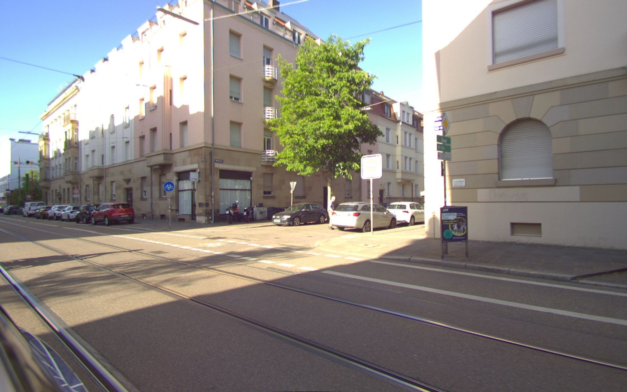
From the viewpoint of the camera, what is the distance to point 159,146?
24.8 m

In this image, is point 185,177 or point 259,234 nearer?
point 259,234

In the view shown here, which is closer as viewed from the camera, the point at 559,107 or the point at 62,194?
the point at 559,107

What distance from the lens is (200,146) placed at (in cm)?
2202

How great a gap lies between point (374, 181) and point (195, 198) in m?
22.5

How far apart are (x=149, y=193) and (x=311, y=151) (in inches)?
574

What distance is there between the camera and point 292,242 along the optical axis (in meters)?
12.0

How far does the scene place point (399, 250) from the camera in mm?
9315

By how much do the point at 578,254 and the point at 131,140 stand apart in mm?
32461

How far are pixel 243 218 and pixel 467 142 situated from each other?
55.8 ft

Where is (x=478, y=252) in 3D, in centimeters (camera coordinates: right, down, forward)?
(443, 146, 850)

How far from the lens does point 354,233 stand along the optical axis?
605 inches

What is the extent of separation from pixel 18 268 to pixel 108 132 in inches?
1229

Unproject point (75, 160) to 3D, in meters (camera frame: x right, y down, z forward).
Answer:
(-30.49, -4.38, 42.64)

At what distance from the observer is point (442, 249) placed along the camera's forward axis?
9.02 metres

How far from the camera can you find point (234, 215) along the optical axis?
73.2 ft

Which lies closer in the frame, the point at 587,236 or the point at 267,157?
the point at 587,236

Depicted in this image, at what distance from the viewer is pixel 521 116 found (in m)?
10.1

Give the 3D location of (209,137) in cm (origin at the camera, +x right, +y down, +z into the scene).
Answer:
(-670, -380, 2204)

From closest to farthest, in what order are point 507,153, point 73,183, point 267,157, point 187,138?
point 507,153 → point 187,138 → point 267,157 → point 73,183

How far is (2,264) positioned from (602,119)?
1596cm

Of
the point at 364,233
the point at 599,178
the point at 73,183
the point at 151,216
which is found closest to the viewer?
the point at 599,178

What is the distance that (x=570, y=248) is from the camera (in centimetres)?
863
